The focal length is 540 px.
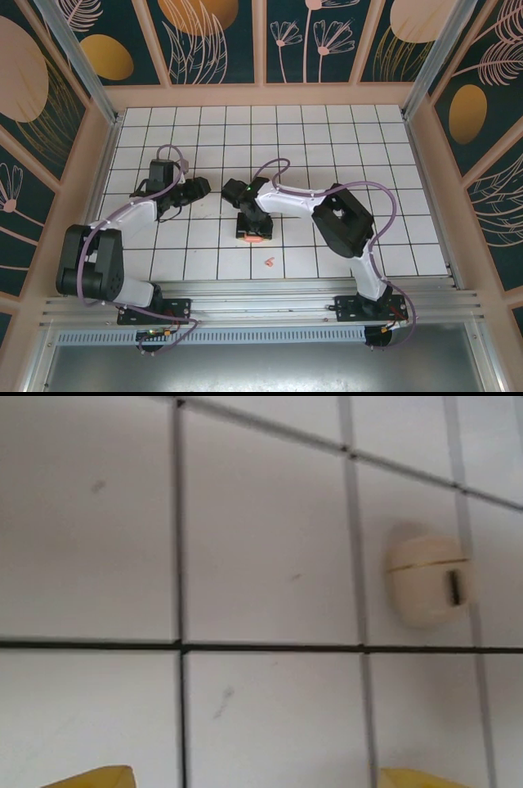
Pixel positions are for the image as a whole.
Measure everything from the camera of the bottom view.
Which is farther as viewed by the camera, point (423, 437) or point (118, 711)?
point (423, 437)

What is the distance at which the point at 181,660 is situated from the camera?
0.197 m

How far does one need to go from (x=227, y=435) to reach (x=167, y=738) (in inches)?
4.95

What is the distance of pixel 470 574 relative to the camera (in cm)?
28.6

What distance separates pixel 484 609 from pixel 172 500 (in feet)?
0.706

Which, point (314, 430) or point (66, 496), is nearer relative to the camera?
point (66, 496)

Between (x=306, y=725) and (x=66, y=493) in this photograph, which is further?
(x=306, y=725)

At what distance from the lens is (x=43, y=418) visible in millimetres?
180

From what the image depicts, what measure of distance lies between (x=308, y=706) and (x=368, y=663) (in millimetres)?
44

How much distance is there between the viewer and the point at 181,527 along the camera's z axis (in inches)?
8.14

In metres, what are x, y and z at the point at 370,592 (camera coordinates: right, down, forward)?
(0.054, 0.000, 0.268)

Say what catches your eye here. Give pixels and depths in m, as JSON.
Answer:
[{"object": "cream case", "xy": [429, 578], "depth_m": 0.264}]

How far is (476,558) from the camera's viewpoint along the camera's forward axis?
334 millimetres

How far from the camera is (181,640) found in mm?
198

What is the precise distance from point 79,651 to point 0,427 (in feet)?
0.251

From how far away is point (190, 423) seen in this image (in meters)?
0.217

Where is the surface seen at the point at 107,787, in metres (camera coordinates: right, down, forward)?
(-0.024, 0.031, 0.083)

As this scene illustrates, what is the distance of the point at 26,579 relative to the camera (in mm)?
168
